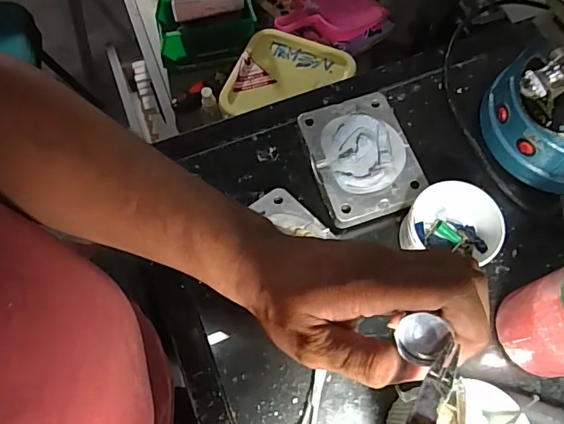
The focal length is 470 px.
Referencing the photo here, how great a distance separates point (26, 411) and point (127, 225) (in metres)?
0.116

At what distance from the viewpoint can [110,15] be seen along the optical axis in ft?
5.495

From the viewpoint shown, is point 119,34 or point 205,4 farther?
point 119,34

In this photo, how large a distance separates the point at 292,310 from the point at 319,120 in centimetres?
33.6

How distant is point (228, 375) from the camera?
1.561ft

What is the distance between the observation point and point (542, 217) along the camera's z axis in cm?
53.2

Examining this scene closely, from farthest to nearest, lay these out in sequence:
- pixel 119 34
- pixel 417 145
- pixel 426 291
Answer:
pixel 119 34, pixel 417 145, pixel 426 291

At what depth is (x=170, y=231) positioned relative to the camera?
0.932 ft

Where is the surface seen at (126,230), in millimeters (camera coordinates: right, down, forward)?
(-97, 12, 294)

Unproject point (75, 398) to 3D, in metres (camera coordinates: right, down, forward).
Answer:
(-0.104, 0.094, 0.236)

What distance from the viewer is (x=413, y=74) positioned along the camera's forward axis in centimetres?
60.1

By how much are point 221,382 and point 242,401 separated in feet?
0.092

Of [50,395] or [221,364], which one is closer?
[50,395]

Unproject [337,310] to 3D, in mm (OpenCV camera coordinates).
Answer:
(27, 48, 230)

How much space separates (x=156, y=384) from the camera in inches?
14.99

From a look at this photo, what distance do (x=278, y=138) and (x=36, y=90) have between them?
307 millimetres

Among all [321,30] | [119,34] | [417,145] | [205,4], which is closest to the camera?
[417,145]

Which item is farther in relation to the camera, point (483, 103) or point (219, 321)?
point (483, 103)

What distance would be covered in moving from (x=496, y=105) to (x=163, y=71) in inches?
20.91

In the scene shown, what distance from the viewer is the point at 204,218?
0.290 metres

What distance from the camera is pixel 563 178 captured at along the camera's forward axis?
51.1 centimetres

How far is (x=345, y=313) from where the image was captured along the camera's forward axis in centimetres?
22.9

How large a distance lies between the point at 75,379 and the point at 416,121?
47.9 cm
